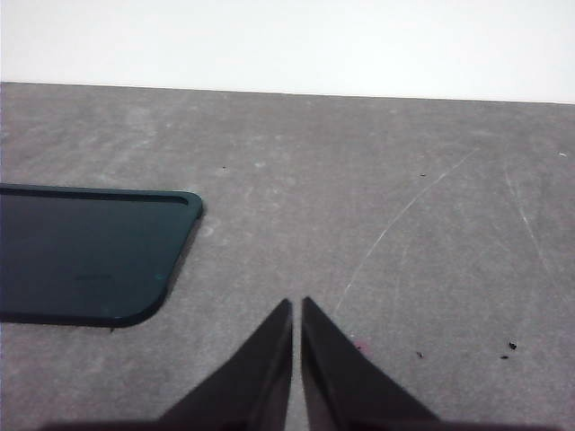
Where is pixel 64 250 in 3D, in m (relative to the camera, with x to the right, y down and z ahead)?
(-0.182, 0.029, 0.322)

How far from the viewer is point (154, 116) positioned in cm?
58.5

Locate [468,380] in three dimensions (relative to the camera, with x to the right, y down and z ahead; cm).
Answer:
(10.2, 9.8, 23.9)

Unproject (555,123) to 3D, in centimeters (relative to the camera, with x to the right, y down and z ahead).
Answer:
(39.4, -13.7, 61.4)

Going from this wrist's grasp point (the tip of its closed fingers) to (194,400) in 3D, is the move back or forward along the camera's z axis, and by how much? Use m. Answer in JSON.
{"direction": "back", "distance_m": 0.051}

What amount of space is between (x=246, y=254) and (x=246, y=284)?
0.035 meters

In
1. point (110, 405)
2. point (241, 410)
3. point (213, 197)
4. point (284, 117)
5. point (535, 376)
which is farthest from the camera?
point (284, 117)

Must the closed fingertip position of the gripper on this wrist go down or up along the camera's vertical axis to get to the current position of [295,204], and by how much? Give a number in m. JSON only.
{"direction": "up", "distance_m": 0.040}

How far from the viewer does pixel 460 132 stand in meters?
0.569

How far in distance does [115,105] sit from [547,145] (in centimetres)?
61.6

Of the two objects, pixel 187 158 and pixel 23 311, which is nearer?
pixel 23 311

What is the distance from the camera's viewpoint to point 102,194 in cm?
39.1

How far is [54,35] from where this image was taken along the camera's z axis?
65.9 cm

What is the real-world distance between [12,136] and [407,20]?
578mm

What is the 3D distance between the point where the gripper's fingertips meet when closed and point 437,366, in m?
0.162

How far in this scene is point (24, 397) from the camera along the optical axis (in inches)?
8.69

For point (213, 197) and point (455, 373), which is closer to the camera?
point (455, 373)

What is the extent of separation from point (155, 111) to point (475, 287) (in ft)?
1.626

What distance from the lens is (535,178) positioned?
1.508 feet

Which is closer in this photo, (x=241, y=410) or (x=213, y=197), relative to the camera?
(x=241, y=410)

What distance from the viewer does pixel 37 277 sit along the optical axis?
29.4 centimetres

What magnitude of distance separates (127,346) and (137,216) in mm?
143

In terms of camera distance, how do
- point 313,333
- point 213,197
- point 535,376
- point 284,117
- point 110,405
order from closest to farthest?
point 313,333
point 110,405
point 535,376
point 213,197
point 284,117

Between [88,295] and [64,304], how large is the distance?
0.015m

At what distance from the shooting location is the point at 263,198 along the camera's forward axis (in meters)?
0.404

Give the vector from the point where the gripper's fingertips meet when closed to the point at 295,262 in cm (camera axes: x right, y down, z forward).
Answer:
(-0.1, 0.9, 20.0)

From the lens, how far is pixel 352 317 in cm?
27.7
